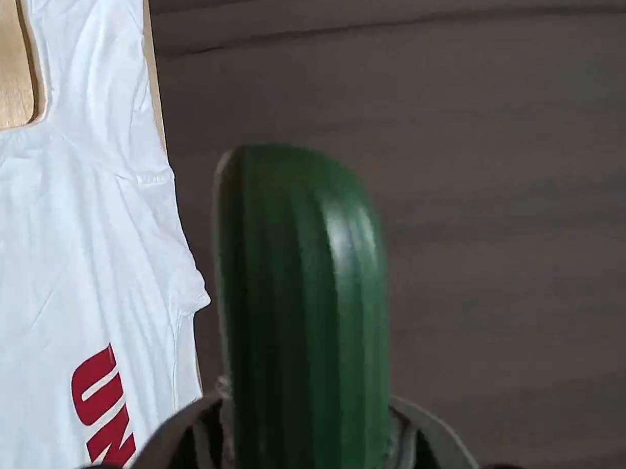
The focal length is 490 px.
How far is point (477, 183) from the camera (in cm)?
105.7
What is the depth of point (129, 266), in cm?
35.6
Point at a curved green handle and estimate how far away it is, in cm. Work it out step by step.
Position in the image: (298, 241)
Endpoints: (223, 336), (387, 321)
Size in the image = √((387 − 223)² + (336 − 321)²) = 165 px
Physical size ≈ 2.8 cm
Distance from the camera = focal length × physical size ÷ size in the image = 490 × 2.8 ÷ 165 = 8.3 cm
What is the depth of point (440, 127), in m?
1.040
